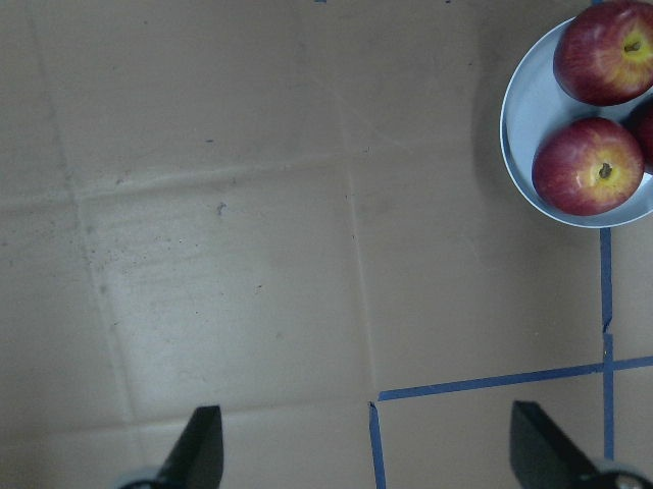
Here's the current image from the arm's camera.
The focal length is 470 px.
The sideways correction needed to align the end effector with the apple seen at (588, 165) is 19 centimeters to the right.
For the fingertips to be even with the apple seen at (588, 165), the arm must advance 22 centimeters.
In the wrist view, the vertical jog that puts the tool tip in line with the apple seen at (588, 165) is 10 centimeters up.
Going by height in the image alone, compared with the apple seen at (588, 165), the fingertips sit lower.
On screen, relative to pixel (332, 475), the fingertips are higher.
